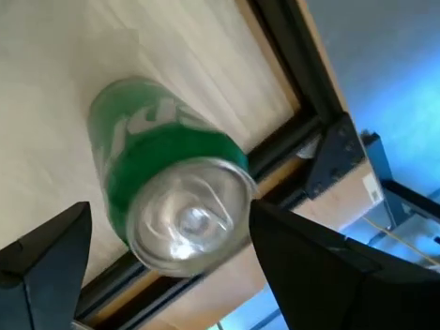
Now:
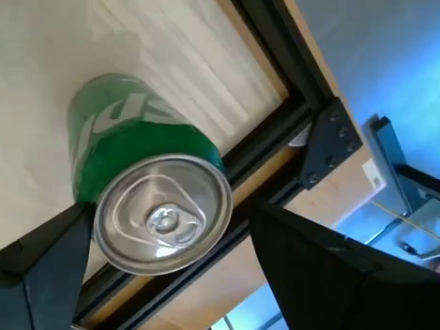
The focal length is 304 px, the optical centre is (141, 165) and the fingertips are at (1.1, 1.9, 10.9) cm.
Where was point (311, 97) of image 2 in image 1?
[322, 110]
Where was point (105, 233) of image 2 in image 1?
[137, 232]
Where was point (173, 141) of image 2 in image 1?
[206, 145]
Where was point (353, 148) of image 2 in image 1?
[357, 162]
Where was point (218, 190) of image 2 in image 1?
[244, 195]
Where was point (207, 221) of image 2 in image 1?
[233, 223]
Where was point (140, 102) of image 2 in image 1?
[172, 106]
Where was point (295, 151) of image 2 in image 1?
[300, 163]
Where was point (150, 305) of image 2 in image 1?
[151, 306]
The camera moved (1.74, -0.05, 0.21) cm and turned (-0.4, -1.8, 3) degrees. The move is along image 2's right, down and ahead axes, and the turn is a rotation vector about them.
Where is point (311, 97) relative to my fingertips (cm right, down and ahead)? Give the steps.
Same point in image 1: (322, 110)
Lens distortion: small
Without the rotation = (322, 110) rotated by (0.4, 1.8, -3) degrees = (332, 97)
Shift in x = 332 - 311 = 21 px
Pixels from centre = 332 - 141 = 191 px
Depth = (focal length × move right - pixels from centre × move ahead) / shift = (304 × 1.74 - 191 × 0.21) / 21 = (528.96 - 40.11) / 21 = 488.85 / 21 = 23.3 cm
Right of the camera = (x - centre x) × depth / focal length = (311 - 141) × 23.3 / 304 = 13.0 cm
Down from the camera = (y - centre y) × depth / focal length = (97 - 165) × 23.3 / 304 = -5.2 cm
From the fingertips = (right, down, depth) - fingertips = (13.0, -5.2, 23.3) - (1.1, 1.9, 10.9) = (11.9, -7.1, 12.4) cm
Between the fingers? no
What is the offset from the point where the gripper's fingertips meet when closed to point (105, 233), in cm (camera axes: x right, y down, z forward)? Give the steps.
Same point in image 1: (137, 232)
Lens distortion: small
Without the rotation = (137, 232) rotated by (0.4, 1.8, -3) degrees = (150, 230)
Shift in x = 150 - 105 = 45 px
Pixels from centre = 150 - 141 = 9 px
Depth = (focal length × move right - pixels from centre × move ahead) / shift = (304 × 1.74 - 9 × 0.21) / 45 = (528.96 - 1.89) / 45 = 527.07 / 45 = 11.7 cm
Right of the camera = (x - centre x) × depth / focal length = (105 - 141) × 11.7 / 304 = -1.4 cm
Down from the camera = (y - centre y) × depth / focal length = (233 - 165) × 11.7 / 304 = 2.6 cm
From the fingertips = (right, down, depth) - fingertips = (-1.4, 2.6, 11.7) - (1.1, 1.9, 10.9) = (-2.5, 0.7, 0.8) cm
Between the fingers? maybe
